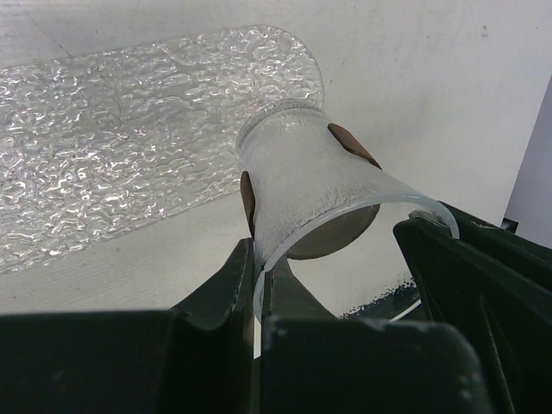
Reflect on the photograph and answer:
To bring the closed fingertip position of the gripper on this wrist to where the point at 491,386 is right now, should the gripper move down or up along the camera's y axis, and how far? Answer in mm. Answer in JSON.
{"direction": "down", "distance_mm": 47}

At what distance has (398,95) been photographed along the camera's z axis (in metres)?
0.33

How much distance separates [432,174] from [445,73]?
11.8 cm

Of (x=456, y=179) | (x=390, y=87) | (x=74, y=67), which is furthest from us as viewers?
(x=456, y=179)

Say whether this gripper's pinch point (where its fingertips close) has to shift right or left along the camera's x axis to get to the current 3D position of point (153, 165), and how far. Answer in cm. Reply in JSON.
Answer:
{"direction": "left", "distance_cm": 7.9}

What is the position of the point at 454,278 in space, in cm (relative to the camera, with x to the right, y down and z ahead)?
(6.7, 2.5, 12.5)

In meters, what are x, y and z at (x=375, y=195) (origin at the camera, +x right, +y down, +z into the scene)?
(0.033, -0.005, 0.109)

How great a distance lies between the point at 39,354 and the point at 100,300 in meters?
0.26

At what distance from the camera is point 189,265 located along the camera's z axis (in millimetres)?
286

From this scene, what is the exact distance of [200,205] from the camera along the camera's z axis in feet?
0.88

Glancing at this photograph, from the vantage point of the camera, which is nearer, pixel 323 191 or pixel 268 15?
pixel 323 191

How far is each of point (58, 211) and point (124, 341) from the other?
0.727ft

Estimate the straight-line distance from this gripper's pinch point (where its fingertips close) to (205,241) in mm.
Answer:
145

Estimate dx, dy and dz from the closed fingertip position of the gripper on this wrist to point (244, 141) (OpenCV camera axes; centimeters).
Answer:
(-1.2, -5.6, 4.5)

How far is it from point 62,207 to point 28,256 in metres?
0.04

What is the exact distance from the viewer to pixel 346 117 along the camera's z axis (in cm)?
30.7

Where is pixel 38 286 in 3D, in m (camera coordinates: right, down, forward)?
(-0.161, 0.052, 0.229)

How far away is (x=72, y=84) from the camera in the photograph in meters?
0.19

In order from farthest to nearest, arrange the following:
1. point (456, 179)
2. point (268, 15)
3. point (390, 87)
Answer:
1. point (456, 179)
2. point (390, 87)
3. point (268, 15)

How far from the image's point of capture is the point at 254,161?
16.9 centimetres

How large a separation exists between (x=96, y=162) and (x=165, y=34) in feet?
0.30

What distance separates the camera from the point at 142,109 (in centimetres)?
21.6

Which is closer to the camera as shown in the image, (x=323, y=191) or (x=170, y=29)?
(x=323, y=191)

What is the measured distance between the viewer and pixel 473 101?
39.6 centimetres

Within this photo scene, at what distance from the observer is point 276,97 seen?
0.26 meters

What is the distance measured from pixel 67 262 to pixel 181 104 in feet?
0.44

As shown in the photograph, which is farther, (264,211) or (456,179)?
(456,179)
